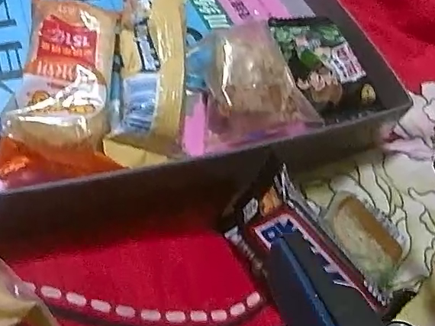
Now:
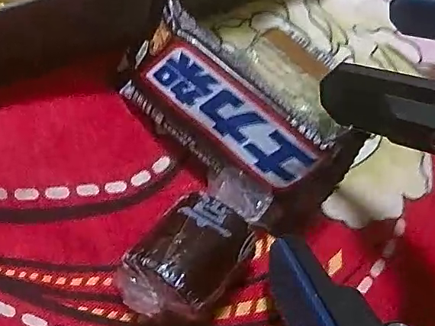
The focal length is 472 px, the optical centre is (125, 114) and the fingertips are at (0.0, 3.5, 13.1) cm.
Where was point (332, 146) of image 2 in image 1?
[387, 304]
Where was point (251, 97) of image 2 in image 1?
[336, 260]
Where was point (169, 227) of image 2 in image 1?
out of view
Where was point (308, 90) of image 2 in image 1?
[373, 253]
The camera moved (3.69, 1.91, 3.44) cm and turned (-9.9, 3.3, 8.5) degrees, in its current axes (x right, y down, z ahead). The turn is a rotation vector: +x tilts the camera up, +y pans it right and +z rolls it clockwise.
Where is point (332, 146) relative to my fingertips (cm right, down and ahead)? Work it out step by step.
Match in image 1: (387, 304)
Lens distortion: too large to triangulate
Estimated depth ≈ 11.9 cm
Right of the camera ≈ 5.6 cm
Down from the camera ≈ 0.9 cm
From the fingertips = (right, down, depth) - fingertips = (5.6, 0.9, 11.9) - (0.0, 3.5, 13.1) = (5.6, -2.6, -1.2) cm
Would the fingertips close on that exact spot? no
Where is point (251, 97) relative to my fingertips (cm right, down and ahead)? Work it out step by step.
Match in image 1: (336, 260)
Lens distortion: too large to triangulate
Estimated depth ≈ 12.7 cm
Right of the camera = (x - centre x) · depth / focal length = (251 - 125) · 12.7 / 472 = 3.4 cm
Down from the camera = (y - centre y) · depth / focal length = (97 - 114) · 12.7 / 472 = -0.5 cm
From the fingertips = (right, down, depth) - fingertips = (3.4, -0.5, 12.7) - (0.0, 3.5, 13.1) = (3.4, -4.0, -0.4) cm
Would the fingertips close on that exact spot? no
